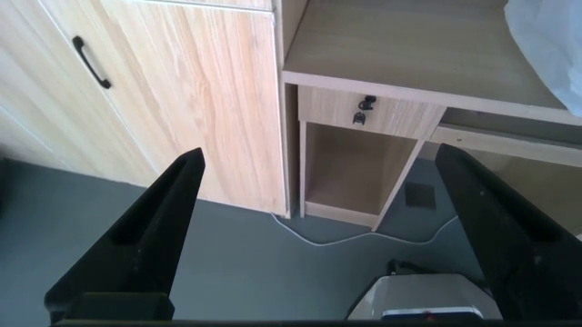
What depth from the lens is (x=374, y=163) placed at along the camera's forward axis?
1144mm

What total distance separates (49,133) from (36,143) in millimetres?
140

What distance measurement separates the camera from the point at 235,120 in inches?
27.92

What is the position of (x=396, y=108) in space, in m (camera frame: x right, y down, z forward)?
(0.214, -0.123, 0.601)

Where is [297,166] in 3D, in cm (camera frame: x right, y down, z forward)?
(2.5, -0.8, 95.0)

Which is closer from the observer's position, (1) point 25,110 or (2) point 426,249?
(1) point 25,110

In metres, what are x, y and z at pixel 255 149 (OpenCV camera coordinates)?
(-0.090, -0.052, 0.789)

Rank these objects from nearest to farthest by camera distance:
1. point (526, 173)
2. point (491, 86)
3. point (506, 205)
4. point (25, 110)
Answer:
1. point (506, 205)
2. point (491, 86)
3. point (25, 110)
4. point (526, 173)

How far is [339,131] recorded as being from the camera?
1164mm

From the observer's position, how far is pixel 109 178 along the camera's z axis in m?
1.15

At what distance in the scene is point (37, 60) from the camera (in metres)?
0.69

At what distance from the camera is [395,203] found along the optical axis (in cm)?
118.7

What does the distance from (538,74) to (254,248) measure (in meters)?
0.93

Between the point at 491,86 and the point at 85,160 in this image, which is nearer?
the point at 491,86

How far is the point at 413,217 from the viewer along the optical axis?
115.4 cm

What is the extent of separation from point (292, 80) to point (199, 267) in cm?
78.0

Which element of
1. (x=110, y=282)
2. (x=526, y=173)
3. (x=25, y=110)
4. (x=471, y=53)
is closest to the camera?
(x=110, y=282)

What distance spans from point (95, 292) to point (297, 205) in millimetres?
1088

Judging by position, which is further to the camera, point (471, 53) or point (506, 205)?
point (471, 53)

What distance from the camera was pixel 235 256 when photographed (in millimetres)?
1081

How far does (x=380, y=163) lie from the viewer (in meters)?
1.14

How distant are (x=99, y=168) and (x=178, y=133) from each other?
516 mm

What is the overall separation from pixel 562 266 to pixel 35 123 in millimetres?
1245
